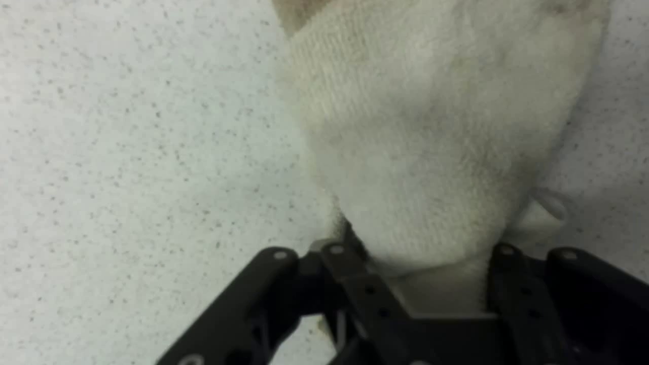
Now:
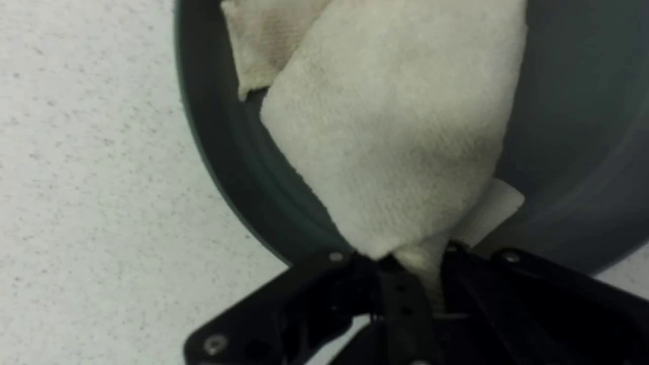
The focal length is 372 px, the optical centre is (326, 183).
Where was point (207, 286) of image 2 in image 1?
hidden
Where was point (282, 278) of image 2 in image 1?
on the gripper
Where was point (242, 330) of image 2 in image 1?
on the gripper
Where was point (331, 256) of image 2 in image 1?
on the gripper
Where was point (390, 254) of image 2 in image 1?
on the gripper
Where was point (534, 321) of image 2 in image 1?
on the gripper
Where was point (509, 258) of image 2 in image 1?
on the gripper
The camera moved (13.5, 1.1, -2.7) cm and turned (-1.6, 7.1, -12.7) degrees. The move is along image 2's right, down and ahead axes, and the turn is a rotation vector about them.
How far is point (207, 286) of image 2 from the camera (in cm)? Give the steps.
Match in image 1: hidden, so can't triangulate
Depth ~ 22.1 cm
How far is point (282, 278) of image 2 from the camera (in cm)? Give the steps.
Match in image 1: it moves with the camera, so can't triangulate
Depth ~ 10.9 cm
